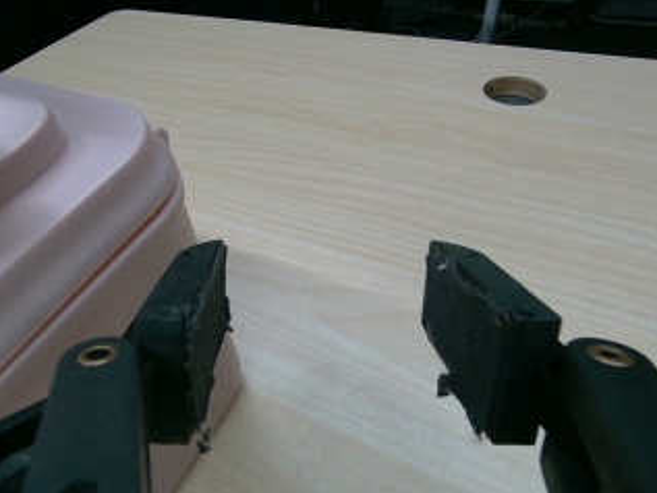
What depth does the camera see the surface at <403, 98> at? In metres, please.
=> 0.402 m
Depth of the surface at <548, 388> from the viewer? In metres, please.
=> 0.076 m
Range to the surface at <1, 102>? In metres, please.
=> 0.120 m
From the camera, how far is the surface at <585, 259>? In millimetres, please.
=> 270 mm
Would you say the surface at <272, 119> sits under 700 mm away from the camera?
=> yes
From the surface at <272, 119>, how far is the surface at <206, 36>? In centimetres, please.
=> 21.6 cm
